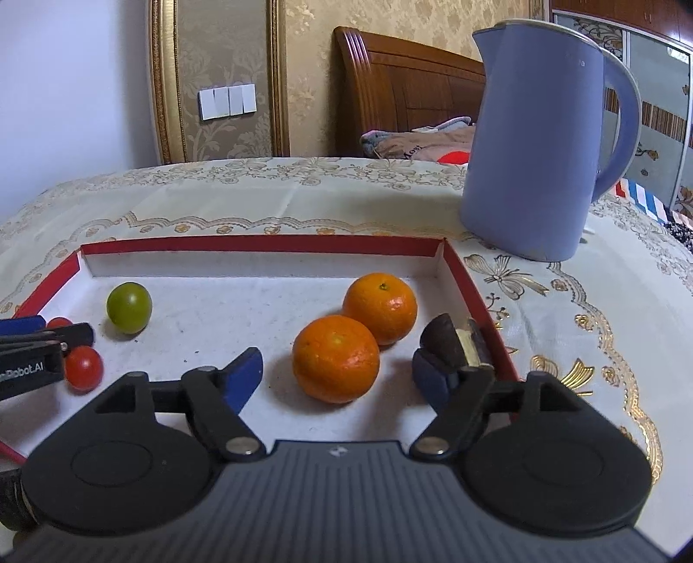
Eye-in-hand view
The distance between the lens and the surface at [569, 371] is 6.4 in.
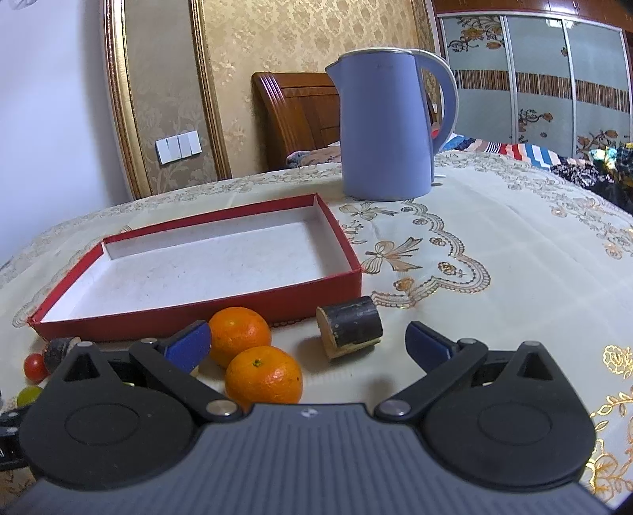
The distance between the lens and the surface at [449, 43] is 98.8 in.
